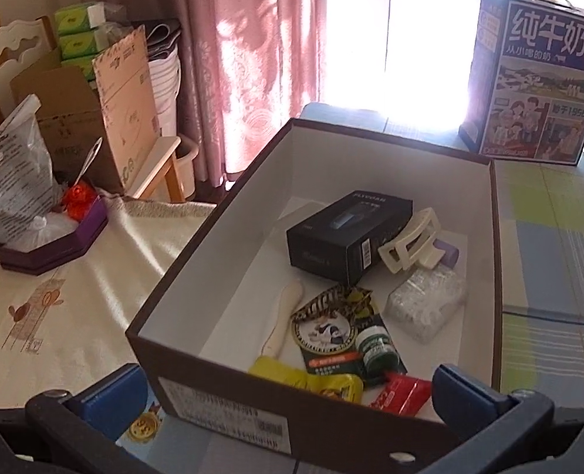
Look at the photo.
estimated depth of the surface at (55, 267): 0.877 m.
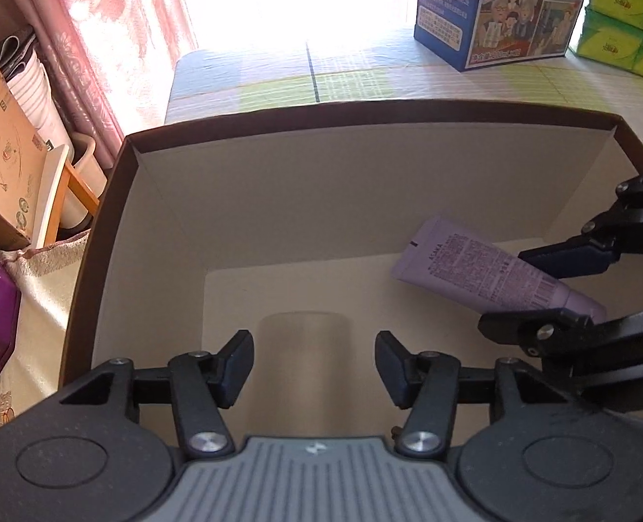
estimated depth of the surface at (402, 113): 0.133 m.
